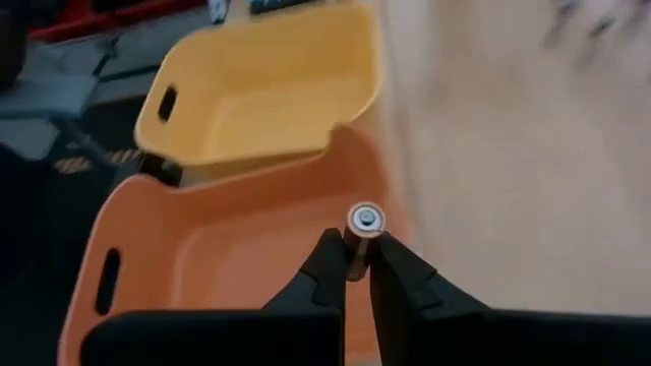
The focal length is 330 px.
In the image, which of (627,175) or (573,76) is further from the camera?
(573,76)

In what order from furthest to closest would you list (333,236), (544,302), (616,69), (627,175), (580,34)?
(580,34) → (616,69) → (627,175) → (544,302) → (333,236)

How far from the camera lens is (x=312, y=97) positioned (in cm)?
33.6

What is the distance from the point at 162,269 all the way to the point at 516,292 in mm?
243

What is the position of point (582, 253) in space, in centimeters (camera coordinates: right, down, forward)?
(15.6, 4.1, 20.2)

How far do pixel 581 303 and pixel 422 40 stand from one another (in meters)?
0.257

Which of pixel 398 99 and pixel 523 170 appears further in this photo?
pixel 398 99

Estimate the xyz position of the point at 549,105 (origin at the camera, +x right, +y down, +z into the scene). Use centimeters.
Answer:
(17.3, -6.3, 25.7)

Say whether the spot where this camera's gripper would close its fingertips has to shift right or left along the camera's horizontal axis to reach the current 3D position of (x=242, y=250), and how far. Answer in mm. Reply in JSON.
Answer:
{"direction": "left", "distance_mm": 79}

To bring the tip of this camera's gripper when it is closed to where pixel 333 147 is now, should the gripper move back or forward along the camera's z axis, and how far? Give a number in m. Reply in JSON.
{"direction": "forward", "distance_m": 0.127}

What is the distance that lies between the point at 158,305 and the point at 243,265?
0.212ft

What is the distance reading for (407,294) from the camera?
0.065 metres

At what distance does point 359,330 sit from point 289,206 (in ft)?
0.367

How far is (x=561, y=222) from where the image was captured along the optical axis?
21.4cm

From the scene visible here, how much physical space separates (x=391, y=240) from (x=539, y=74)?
0.262 meters

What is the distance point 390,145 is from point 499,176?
0.281 feet

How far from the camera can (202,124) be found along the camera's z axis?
33.8cm

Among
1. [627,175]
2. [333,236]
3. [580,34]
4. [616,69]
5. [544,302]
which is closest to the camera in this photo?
[333,236]

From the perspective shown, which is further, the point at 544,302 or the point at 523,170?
the point at 523,170

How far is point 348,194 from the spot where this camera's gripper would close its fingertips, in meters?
0.152

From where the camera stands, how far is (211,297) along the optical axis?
0.250 meters

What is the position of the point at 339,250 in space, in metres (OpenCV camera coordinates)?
(0.003, 0.017, 0.089)

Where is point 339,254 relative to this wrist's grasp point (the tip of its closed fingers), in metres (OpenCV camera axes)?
(-0.008, -0.001, -0.023)

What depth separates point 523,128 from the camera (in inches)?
9.97

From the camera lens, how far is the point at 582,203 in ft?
0.708

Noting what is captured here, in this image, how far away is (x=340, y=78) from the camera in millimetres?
338

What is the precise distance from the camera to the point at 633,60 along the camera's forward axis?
256 mm
